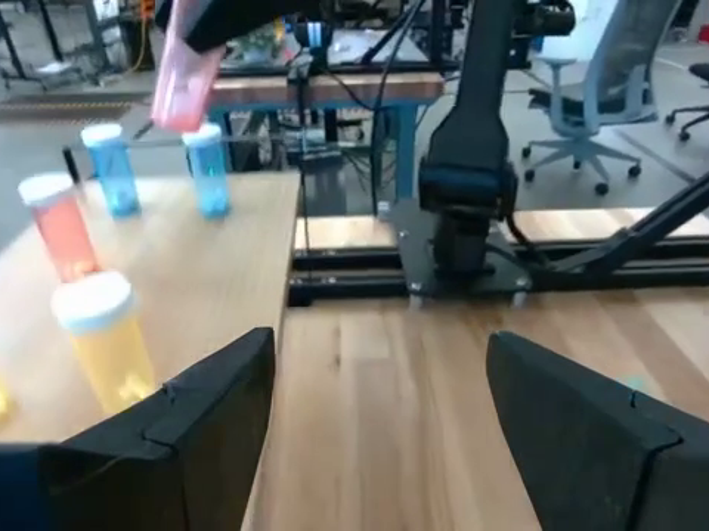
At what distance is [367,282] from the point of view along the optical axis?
490 millimetres

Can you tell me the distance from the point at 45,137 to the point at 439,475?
4.04 metres

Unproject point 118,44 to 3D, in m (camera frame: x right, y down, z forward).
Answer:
(-2.331, -2.184, 4.676)

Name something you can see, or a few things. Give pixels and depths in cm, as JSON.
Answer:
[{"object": "orange-red bottle", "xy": [186, 84], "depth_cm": 26.0}]

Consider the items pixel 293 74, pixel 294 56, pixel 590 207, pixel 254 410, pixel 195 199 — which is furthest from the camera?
pixel 590 207

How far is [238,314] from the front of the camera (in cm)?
25.1

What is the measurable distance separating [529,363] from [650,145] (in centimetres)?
357.2

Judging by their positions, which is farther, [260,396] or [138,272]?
[138,272]

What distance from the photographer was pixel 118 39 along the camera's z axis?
184.01 inches

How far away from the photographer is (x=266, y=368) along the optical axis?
3.70 inches

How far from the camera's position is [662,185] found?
101.38 inches

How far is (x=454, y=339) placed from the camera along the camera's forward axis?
439 mm

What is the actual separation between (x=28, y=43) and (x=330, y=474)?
18.463ft

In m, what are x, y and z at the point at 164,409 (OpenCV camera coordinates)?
(-0.027, 0.020, 0.066)

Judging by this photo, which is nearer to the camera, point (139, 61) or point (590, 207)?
point (590, 207)

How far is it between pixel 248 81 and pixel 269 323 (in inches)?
49.69

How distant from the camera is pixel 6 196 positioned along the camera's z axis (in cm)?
262.1

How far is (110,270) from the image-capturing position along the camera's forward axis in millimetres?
288
